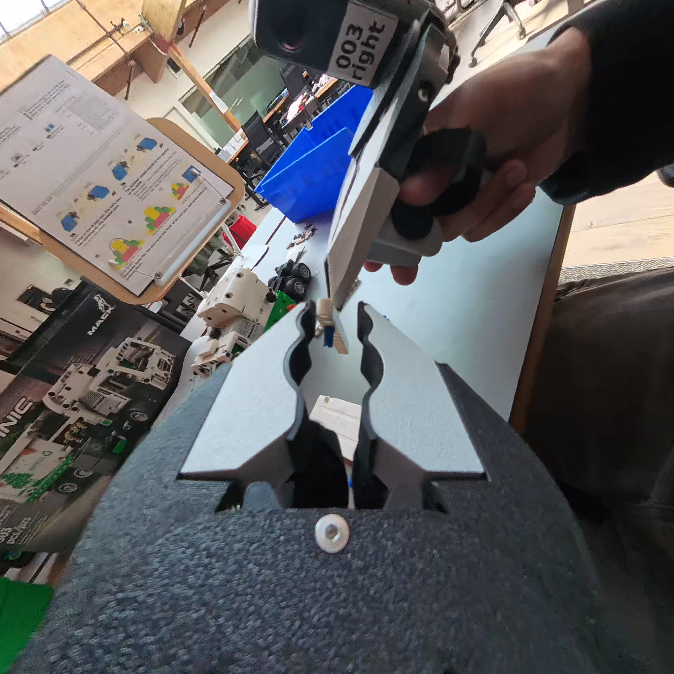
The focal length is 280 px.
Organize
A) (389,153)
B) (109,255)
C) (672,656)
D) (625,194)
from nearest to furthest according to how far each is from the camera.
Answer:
(389,153) < (672,656) < (109,255) < (625,194)

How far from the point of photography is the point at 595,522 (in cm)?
25.2

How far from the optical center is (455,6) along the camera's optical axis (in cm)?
314.6

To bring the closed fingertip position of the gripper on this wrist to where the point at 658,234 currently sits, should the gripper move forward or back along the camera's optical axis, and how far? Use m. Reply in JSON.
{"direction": "forward", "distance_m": 0.667}

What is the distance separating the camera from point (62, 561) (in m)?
0.421

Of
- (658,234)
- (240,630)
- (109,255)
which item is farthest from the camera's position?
(658,234)

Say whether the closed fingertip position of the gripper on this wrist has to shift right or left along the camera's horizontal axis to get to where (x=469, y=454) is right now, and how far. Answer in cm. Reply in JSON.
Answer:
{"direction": "right", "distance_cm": 3.1}

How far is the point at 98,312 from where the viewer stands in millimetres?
447

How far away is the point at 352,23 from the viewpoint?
0.154m

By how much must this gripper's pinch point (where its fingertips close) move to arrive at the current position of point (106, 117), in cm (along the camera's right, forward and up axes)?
(-44.8, 39.6, 41.1)

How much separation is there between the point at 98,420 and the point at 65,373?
86mm

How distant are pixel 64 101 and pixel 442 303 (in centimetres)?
80.5

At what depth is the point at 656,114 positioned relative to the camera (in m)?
0.159

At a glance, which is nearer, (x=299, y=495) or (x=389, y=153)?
(x=389, y=153)

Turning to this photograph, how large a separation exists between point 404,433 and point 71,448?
21.99 inches

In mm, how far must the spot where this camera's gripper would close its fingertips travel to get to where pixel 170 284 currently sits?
517

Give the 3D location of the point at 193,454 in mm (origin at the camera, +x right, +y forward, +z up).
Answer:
(-34, 67, -28)

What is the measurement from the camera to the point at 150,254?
538mm

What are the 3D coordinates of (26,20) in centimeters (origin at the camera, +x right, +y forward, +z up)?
(-479.6, 436.7, 488.8)

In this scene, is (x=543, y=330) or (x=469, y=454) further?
(x=543, y=330)

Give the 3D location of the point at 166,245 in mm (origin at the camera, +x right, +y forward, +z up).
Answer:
(-328, 543, 176)

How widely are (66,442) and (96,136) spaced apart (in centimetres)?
55.7

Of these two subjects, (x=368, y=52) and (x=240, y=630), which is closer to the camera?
(x=240, y=630)

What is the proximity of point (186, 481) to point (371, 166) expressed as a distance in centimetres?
13.7

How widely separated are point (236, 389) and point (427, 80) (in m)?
0.151

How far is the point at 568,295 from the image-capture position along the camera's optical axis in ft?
1.079

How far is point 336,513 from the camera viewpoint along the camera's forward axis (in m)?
0.053
